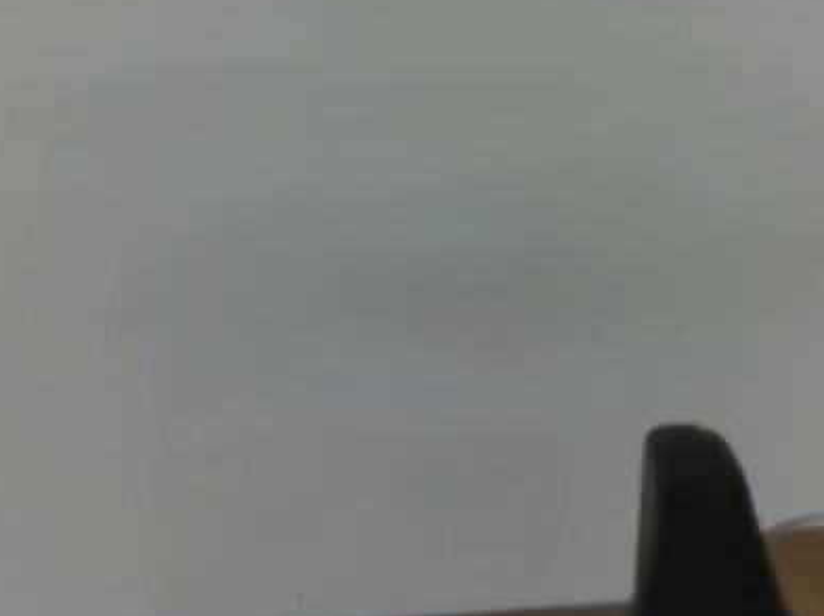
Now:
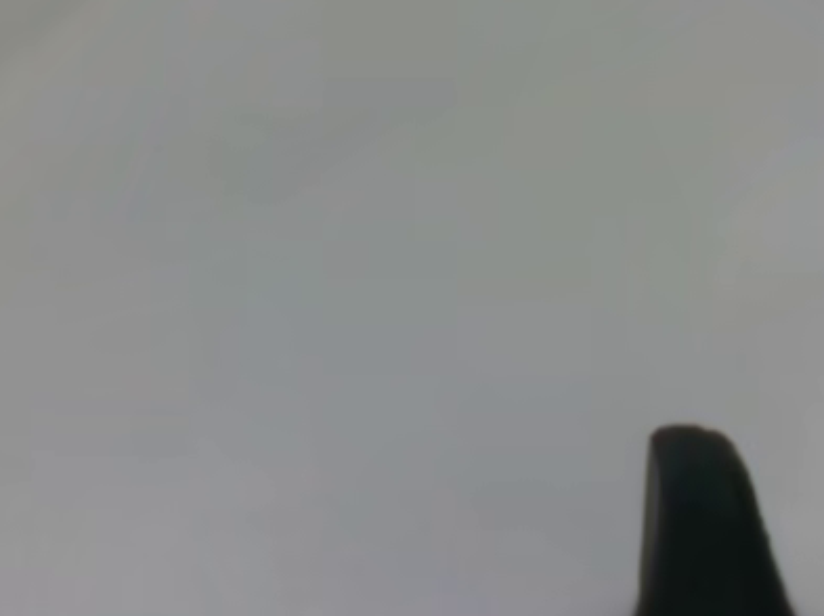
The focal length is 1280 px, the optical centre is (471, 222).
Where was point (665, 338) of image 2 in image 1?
[567, 149]
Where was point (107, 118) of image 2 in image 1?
out of view
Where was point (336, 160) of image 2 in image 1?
out of view
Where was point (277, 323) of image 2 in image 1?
[150, 5]
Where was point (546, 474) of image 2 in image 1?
[383, 242]
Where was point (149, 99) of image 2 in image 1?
out of view
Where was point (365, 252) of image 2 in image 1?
out of view
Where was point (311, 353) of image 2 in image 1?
[174, 44]
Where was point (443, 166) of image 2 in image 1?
out of view
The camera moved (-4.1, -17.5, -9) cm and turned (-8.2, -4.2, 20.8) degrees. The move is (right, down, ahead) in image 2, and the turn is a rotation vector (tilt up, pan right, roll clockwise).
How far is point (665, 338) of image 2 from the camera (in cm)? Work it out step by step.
Match in image 1: (567, 149)
Lens distortion: small
With the camera's turn undone = (567, 149) rotated by (8.2, 4.2, -20.8) degrees = (596, -82)
Disparity in y = -82 - 338 = -420 px
Pixels from centre = -82 - 222 = -304 px
Depth = (focal length * move down - pixels from centre * move ahead) / disparity = (1280 * (-17.5) - (-304) * (-9)) / (-420) = (-22400 - 2736) / (-420) = -25136 / (-420) = 59.8 cm
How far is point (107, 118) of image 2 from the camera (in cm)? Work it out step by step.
Match in image 1: out of view, so can't triangulate
Estimated depth ~ 69.7 cm
